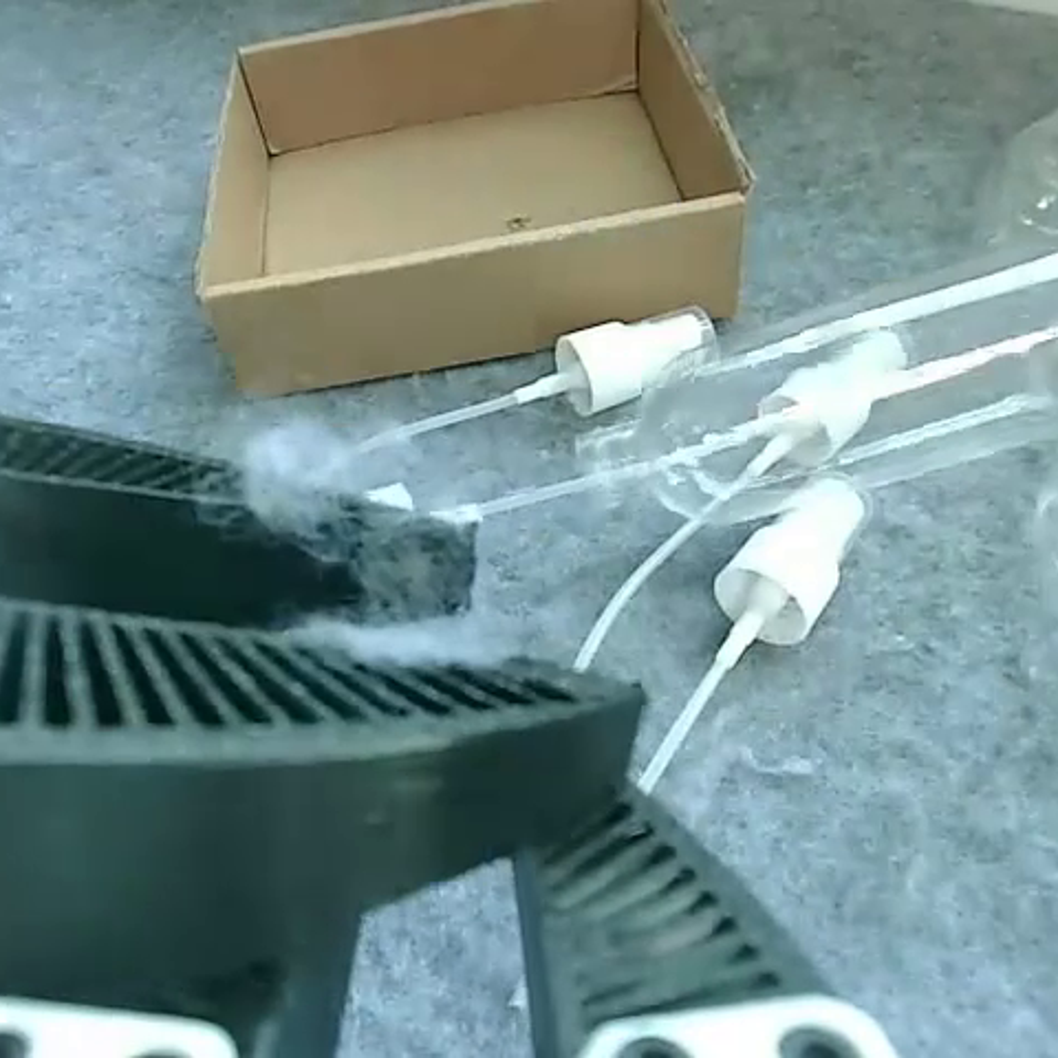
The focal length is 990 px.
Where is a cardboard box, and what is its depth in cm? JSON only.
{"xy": [461, 186], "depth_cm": 35.8}
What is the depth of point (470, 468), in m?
0.271
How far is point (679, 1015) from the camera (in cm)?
7.8
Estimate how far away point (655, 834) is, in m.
0.100
